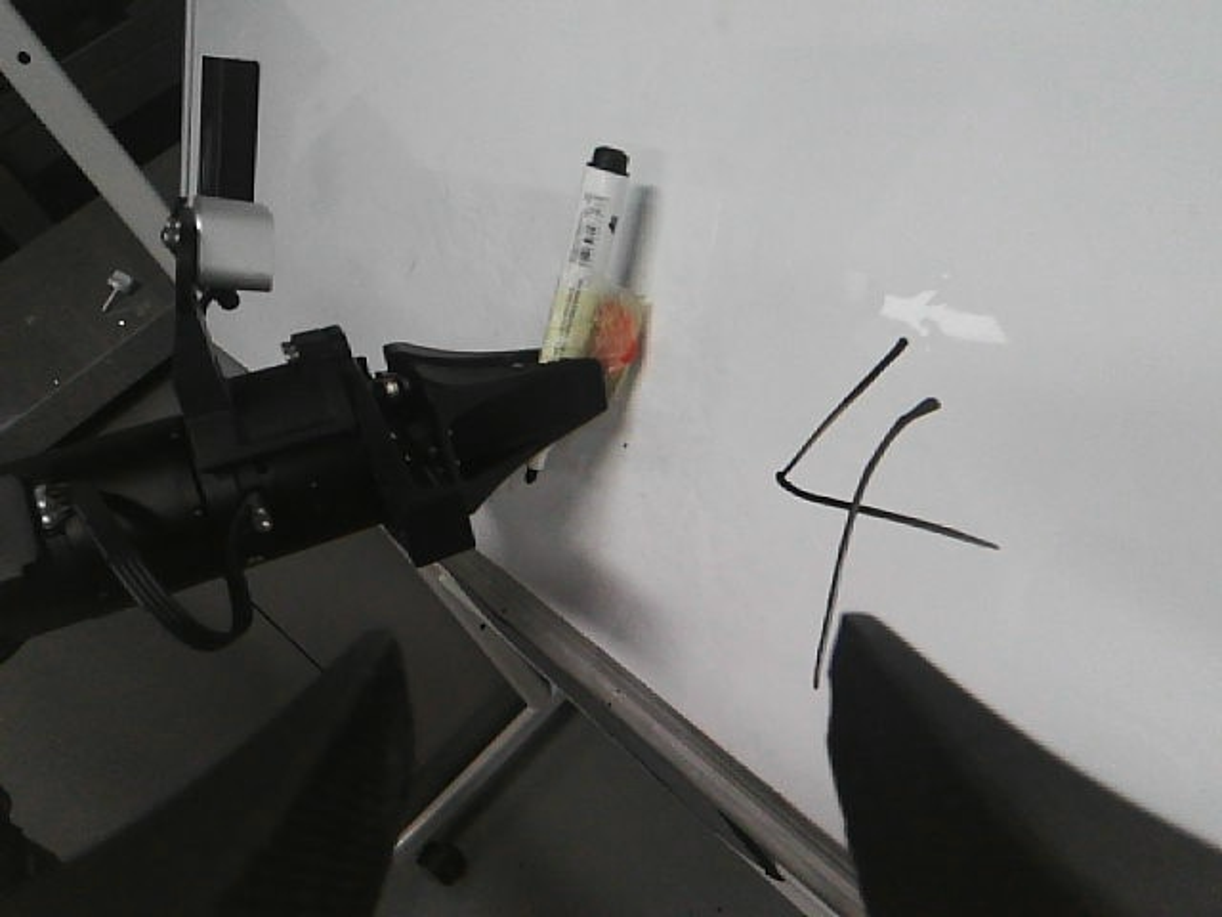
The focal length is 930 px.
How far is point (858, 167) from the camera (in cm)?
27.6
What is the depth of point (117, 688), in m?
1.067
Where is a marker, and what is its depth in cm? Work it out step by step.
Pixel: (604, 182)
Endpoints: (562, 357), (613, 147)
Size in the image = sqrt((613 - 562)^2 + (357 - 147)^2) = 216 px
Real size: about 7.6 cm
Depth = focal length * real size / size in the image = 930 * 7.6 / 216 = 32.7 cm
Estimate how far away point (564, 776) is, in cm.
139.4
